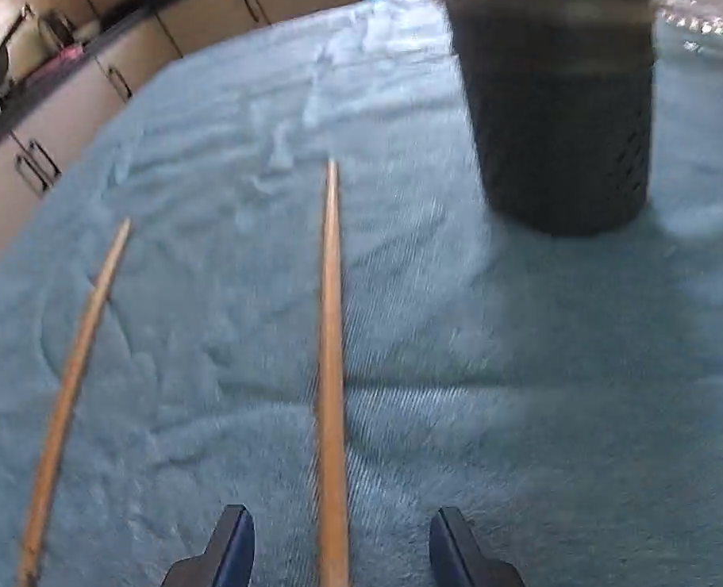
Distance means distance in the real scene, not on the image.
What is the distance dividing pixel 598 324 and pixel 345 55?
33.2 centimetres

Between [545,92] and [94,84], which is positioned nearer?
[545,92]

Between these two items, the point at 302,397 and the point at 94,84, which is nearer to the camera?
the point at 302,397

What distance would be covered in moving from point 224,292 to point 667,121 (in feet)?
0.813

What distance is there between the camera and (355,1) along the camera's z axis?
51.81 inches

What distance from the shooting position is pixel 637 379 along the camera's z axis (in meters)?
0.132

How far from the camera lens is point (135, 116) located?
19.21 inches

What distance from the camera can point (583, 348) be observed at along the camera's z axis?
14.6 centimetres

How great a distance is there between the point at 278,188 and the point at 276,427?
0.489 ft

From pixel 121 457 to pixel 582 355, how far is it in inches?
6.91

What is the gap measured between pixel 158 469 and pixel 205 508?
3.0cm

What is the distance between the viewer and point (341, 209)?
0.232 m

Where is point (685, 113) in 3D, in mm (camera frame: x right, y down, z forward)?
(181, -113, 220)

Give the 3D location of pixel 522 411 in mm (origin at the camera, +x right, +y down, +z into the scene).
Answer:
(49, 34, 137)

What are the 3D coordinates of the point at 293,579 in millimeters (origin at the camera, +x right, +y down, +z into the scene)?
(-19, 81, 120)

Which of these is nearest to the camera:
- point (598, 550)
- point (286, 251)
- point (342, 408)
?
point (598, 550)

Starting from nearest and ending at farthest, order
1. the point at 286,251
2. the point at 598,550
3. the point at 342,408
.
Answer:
1. the point at 598,550
2. the point at 342,408
3. the point at 286,251

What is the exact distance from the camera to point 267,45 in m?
0.491

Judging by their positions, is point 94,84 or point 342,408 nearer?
point 342,408

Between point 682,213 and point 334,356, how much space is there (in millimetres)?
156

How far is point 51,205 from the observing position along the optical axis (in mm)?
401

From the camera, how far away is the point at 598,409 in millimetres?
130

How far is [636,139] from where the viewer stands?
150 mm
